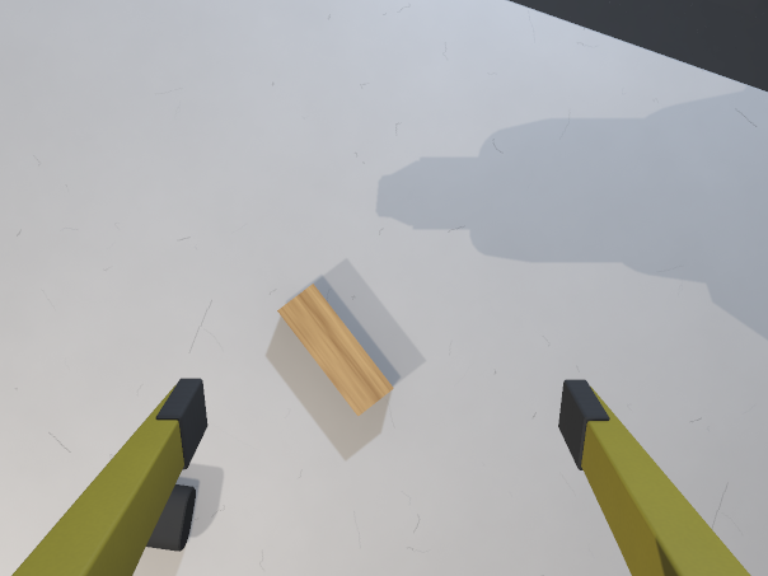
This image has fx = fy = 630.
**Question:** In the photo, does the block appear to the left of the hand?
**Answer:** Yes

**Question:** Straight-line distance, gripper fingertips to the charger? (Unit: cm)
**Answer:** 25.8

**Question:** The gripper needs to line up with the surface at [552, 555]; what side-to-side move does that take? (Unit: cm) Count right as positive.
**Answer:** 10.6

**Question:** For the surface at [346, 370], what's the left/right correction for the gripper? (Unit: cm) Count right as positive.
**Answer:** -2.3

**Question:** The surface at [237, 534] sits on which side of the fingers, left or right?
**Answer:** left

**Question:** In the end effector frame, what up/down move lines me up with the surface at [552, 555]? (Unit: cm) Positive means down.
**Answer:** 20.6

